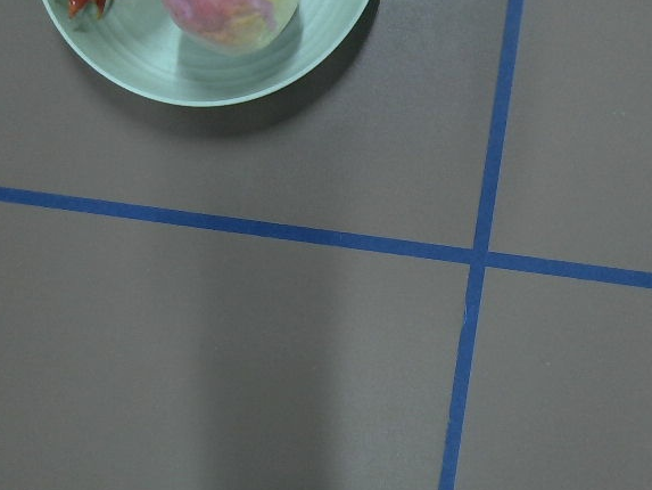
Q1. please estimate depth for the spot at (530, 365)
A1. Approx. 34.6 cm.

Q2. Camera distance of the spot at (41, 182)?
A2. Approx. 37.2 cm.

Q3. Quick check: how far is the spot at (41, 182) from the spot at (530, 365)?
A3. Approx. 35.9 cm.

